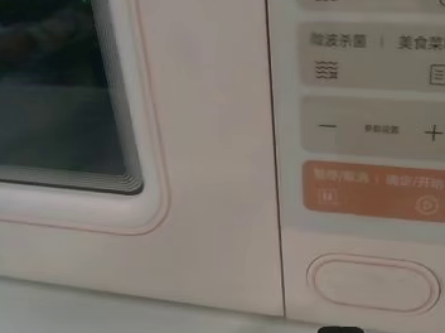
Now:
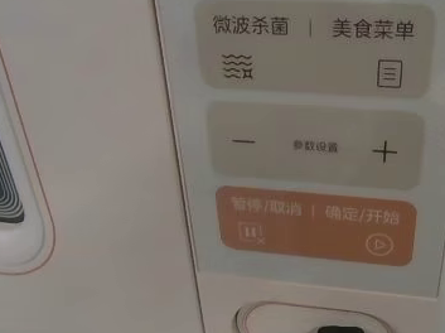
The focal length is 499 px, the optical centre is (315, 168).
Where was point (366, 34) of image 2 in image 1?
[422, 46]
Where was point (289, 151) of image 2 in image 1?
[361, 133]
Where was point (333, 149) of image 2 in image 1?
[395, 131]
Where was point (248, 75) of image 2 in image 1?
[334, 76]
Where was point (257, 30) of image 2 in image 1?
[343, 44]
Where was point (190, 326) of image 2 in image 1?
[272, 277]
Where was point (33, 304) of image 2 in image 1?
[143, 261]
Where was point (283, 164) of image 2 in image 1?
[356, 143]
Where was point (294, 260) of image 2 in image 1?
[360, 219]
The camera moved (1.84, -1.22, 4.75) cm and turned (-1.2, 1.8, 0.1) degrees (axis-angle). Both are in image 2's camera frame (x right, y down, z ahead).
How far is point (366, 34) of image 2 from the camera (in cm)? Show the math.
Same point in image 1: (422, 46)
Lens distortion: small
With the camera's turn undone = (422, 46) rotated by (1.2, -1.8, -0.1) degrees = (406, 35)
Disparity in x = 406 - 366 = 40 px
Pixels from centre = 406 - 315 = 91 px
Depth = (focal length * move right - pixels from centre * move ahead) / disparity = (499 * 1.84 - 91 * 4.75) / 40 = (918.16 - 432.25) / 40 = 485.91 / 40 = 12.1 cm
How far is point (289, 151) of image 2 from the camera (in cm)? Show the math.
Same point in image 1: (361, 133)
Lens distortion: small
With the camera's turn undone = (361, 133) rotated by (1.2, -1.8, -0.1) degrees = (345, 123)
Disparity in x = 345 - 289 = 56 px
Pixels from centre = 345 - 315 = 30 px
Depth = (focal length * move right - pixels from centre * move ahead) / disparity = (499 * 1.84 - 30 * 4.75) / 56 = (918.16 - 142.5) / 56 = 775.66 / 56 = 13.9 cm
